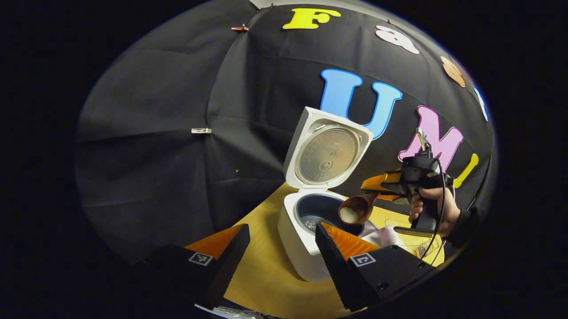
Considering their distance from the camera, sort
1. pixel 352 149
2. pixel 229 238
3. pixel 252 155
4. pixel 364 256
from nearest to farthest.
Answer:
pixel 364 256 < pixel 229 238 < pixel 352 149 < pixel 252 155

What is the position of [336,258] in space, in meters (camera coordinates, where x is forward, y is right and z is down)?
(0.075, 0.038, 0.078)

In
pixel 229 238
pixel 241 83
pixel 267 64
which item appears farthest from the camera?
pixel 241 83

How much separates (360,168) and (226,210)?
2.566 ft

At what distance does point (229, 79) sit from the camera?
1.723 ft

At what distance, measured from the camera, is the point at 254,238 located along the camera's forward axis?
36.1cm

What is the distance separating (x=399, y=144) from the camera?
0.45m

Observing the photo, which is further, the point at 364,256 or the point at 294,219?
the point at 294,219

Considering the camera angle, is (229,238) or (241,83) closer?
(229,238)

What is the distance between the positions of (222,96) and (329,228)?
0.69 meters

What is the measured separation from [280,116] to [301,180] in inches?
14.51

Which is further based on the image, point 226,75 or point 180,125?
point 226,75

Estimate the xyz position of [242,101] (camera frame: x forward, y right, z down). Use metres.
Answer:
(0.605, -0.199, -0.338)

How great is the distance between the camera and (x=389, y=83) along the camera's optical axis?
0.35 metres

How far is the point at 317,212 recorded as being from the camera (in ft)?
1.46

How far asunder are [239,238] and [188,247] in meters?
0.05

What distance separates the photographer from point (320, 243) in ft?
0.39

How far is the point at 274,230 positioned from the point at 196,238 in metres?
0.59

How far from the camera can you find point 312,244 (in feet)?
0.76

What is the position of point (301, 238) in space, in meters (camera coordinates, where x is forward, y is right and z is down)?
(0.249, 0.037, 0.172)

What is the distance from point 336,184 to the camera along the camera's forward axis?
0.46m

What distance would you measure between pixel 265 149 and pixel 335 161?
0.42 m

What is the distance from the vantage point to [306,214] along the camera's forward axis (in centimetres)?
43.7
